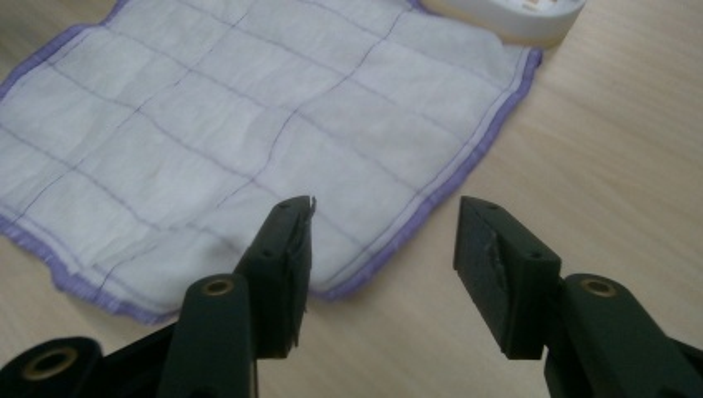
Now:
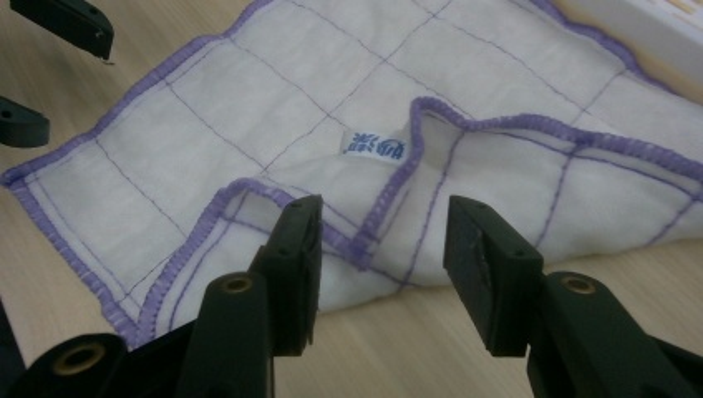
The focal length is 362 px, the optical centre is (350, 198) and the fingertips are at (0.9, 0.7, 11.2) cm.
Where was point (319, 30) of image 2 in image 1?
[178, 11]
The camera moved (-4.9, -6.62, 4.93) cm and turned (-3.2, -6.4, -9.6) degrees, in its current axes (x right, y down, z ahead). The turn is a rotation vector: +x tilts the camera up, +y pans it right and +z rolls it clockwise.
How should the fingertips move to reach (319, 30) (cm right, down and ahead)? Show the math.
In image 1: (178, 11)
Lens distortion: small
Corrected for the turn = (178, 11) rotated by (3.2, 6.4, 9.6) degrees = (255, -30)
Shift in x = 255 - 319 = -64 px
Pixels from centre = 255 - 350 = -95 px
Depth = (focal length × move right - pixels from centre × move ahead) / shift = (362 × (-4.9) - (-95) × 4.93) / (-64) = (-1773.8 - (-468.35)) / (-64) = -1305.45 / (-64) = 20.4 cm
Right of the camera = (x - centre x) × depth / focal length = (319 - 350) × 20.4 / 362 = -1.7 cm
Down from the camera = (y - centre y) × depth / focal length = (30 - 198) × 20.4 / 362 = -9.5 cm
From the fingertips = (right, down, depth) - fingertips = (-1.7, -9.5, 20.4) - (0.9, 0.7, 11.2) = (-2.6, -10.2, 9.2) cm
If I closed now, would that point be between the fingertips? no
